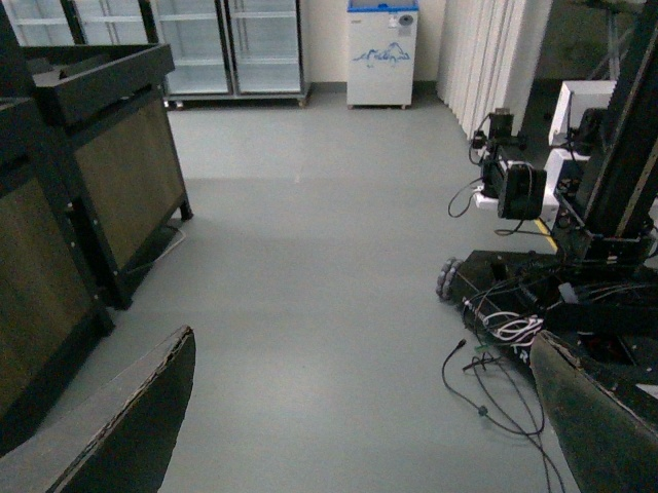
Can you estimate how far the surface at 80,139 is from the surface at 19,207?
Around 11.6 inches.
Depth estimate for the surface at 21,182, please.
Around 37.5 inches.
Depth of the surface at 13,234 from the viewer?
Around 36.6 inches.
